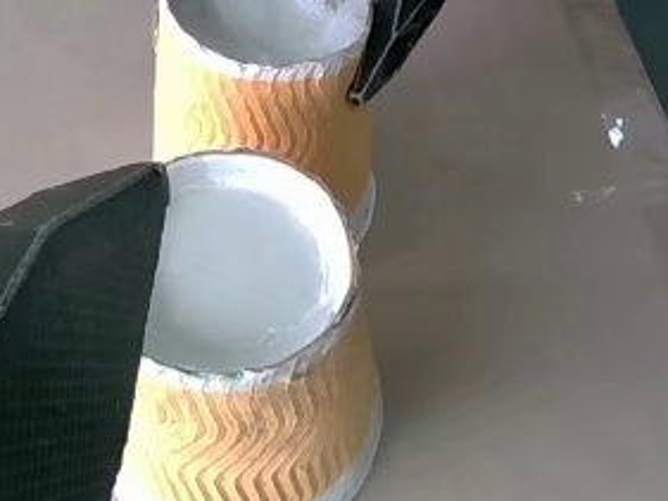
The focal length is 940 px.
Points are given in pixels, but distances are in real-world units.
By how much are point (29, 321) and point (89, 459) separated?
0.052 feet

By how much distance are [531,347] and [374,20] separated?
4.21 inches

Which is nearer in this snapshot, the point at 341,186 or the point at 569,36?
the point at 341,186

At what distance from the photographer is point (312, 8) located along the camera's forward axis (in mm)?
224

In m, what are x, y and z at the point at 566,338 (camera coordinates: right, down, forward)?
(0.068, 0.025, 0.273)

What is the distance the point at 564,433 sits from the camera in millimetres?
258

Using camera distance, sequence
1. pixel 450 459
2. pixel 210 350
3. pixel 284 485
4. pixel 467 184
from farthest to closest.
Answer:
pixel 467 184, pixel 450 459, pixel 284 485, pixel 210 350

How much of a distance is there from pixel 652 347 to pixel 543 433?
0.043 metres

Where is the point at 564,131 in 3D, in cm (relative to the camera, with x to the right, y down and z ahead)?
(7.8, -4.0, 31.1)

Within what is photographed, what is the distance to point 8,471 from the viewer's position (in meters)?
0.070

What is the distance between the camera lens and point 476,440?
0.846ft

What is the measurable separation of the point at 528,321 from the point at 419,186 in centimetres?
5.6

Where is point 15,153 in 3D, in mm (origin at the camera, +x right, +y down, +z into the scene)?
(-101, -31, 304)

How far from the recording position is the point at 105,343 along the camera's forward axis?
0.280 feet

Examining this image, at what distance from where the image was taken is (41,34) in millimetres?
330

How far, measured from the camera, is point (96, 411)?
0.273 ft

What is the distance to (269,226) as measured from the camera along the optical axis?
0.197 meters

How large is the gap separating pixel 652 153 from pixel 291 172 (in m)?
0.160

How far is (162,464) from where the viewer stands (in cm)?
21.0

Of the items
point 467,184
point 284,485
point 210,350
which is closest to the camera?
point 210,350

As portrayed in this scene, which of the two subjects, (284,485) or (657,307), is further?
(657,307)

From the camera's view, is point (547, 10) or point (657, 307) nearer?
point (657, 307)

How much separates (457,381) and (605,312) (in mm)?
50
